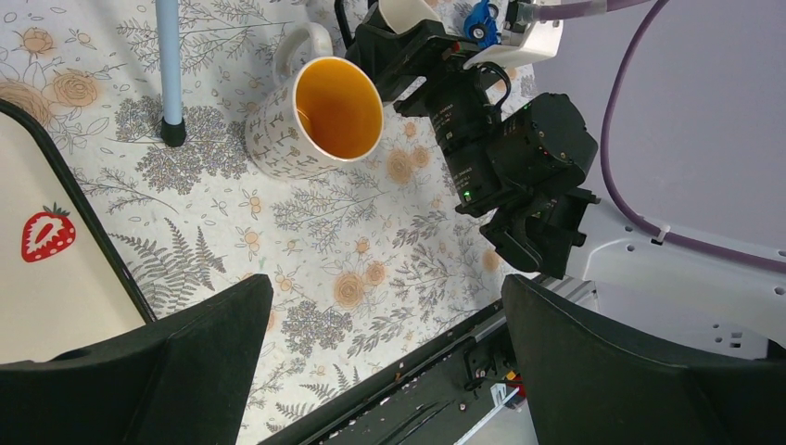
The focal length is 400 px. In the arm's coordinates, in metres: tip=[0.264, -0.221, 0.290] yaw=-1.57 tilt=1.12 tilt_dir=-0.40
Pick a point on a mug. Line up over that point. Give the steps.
Mug: pixel (315, 124)
Spot straight below the gripper: (201, 270)
Offset right in the picture: about 0.098 m
Offset up in the picture: about 0.153 m
Picture right, in the arm's axes = (cos(yaw), sin(yaw)) = (cos(-1.57), sin(-1.57)) = (0.001, -1.000)
Picture up, in the arm's axes = (-sin(yaw), cos(yaw)) = (1.000, 0.001)
Move = offset right * picture right + offset up * picture up = 0.098 * (0.001, -1.000) + 0.153 * (1.000, 0.001) = (0.153, -0.098) m
Goal = tip + move = (0.264, -0.221) + (0.153, -0.098) = (0.417, -0.319) m
Length of the move = sqrt(0.153^2 + (-0.098)^2) = 0.182 m
Lined up to begin with (within 0.02 m)? 0.182 >= 0.02, so no
